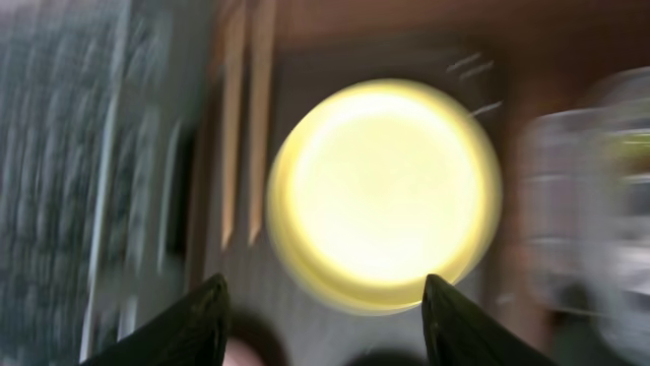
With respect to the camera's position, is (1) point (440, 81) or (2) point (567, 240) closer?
(2) point (567, 240)

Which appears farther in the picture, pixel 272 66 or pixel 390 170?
pixel 272 66

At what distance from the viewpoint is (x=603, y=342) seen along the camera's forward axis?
8.74 inches

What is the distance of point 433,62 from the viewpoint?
0.278 metres

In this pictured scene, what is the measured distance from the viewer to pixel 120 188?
314 millimetres

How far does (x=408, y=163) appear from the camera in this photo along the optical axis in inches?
10.78

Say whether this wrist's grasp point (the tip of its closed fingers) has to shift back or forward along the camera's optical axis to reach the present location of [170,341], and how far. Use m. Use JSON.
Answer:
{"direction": "back", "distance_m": 0.035}

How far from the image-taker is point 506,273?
247 mm

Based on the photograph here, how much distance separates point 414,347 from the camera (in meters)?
0.270

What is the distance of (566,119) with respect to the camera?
235 millimetres

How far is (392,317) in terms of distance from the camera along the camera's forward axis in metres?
0.278

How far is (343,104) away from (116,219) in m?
0.241

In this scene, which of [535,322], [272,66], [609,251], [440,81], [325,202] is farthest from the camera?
[272,66]

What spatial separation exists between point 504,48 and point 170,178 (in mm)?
339

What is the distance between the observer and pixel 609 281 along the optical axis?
0.698 ft

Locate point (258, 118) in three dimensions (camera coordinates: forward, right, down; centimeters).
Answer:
(34.3, -6.6, -6.5)

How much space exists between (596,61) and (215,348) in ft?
0.976

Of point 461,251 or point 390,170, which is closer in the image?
point 461,251

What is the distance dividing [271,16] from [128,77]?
156mm

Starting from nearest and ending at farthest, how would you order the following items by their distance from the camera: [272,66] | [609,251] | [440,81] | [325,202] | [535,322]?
[609,251]
[535,322]
[440,81]
[325,202]
[272,66]

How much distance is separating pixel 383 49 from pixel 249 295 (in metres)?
0.272

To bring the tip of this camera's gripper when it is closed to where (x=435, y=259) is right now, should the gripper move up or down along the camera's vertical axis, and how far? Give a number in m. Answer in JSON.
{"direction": "down", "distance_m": 0.027}

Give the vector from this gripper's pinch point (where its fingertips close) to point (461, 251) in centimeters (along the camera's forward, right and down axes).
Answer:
(15.5, 10.7, 1.9)

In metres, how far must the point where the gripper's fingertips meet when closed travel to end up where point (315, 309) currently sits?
0.229

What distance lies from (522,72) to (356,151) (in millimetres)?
142

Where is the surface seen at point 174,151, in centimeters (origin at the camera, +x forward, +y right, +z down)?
(36.0, -16.2, -3.2)

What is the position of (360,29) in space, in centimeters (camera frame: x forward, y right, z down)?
(30.7, 3.6, -14.1)
